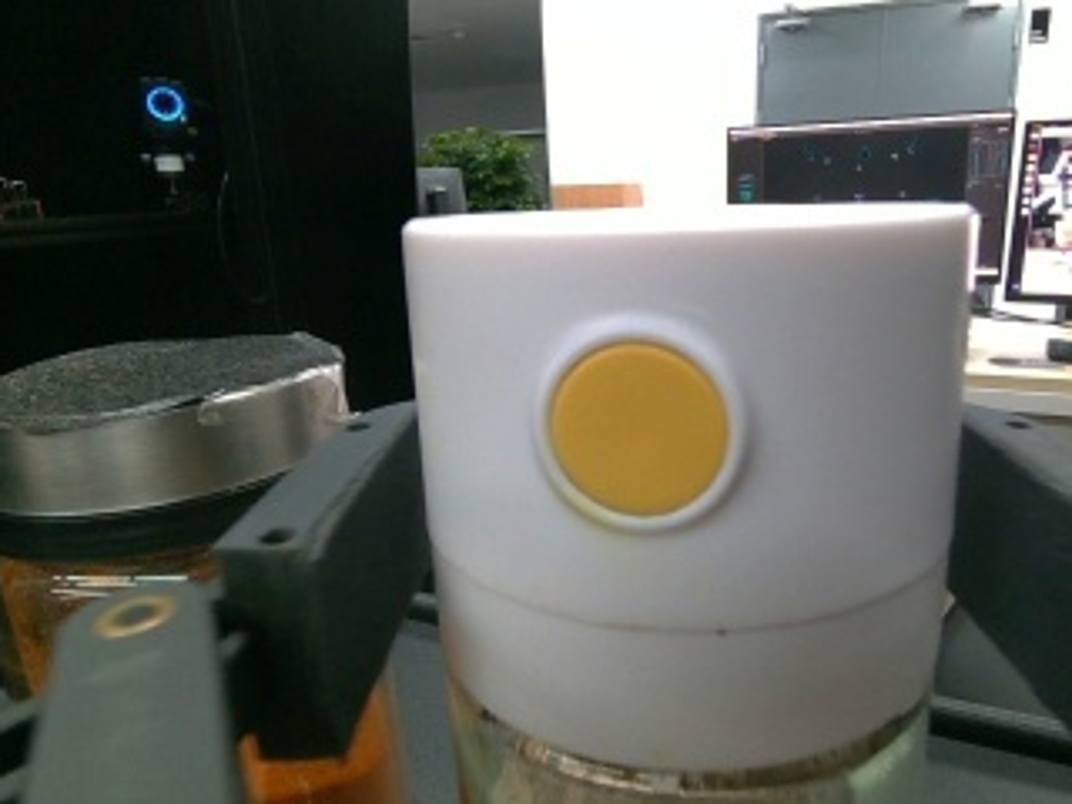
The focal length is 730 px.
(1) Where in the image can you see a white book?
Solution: not found
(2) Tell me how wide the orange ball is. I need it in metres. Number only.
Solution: not in the image
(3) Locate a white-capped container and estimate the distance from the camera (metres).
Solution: 685,487, 0.062 m
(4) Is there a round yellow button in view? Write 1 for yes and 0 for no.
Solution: 1
